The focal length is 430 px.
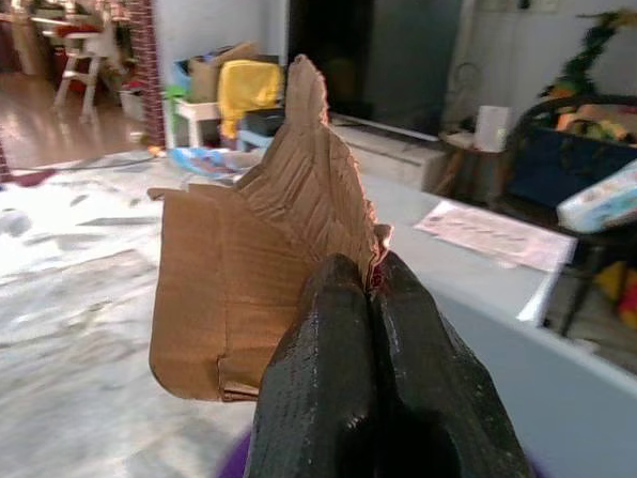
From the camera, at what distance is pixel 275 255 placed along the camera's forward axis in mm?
148

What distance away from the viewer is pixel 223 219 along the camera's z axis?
156mm

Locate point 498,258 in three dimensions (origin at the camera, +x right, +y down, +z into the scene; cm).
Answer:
(38.3, 4.1, 92.8)

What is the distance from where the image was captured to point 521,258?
3.062 feet

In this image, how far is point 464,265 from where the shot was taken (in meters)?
0.897

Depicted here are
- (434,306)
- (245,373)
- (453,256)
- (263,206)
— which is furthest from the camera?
(453,256)

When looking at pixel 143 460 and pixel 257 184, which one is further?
pixel 143 460

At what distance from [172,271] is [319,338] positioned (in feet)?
0.307

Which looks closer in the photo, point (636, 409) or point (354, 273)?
point (354, 273)

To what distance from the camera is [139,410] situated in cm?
106.8

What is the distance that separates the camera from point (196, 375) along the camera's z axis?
12.4cm

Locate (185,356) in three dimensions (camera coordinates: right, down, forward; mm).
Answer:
(-39, 34, 126)

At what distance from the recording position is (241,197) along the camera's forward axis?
0.167 metres

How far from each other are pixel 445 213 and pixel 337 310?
107.4 centimetres

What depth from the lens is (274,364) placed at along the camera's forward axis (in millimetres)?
68

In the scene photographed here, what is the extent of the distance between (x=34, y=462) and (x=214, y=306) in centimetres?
110.0

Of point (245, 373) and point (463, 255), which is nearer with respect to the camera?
point (245, 373)

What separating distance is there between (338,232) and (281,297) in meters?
0.027

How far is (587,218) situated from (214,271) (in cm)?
129.0

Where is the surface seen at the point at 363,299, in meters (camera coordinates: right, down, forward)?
(0.008, 0.011, 0.076)

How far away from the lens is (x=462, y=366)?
0.063m

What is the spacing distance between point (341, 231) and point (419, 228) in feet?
3.024

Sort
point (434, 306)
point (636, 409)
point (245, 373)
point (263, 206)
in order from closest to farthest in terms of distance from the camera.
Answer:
1. point (434, 306)
2. point (245, 373)
3. point (263, 206)
4. point (636, 409)
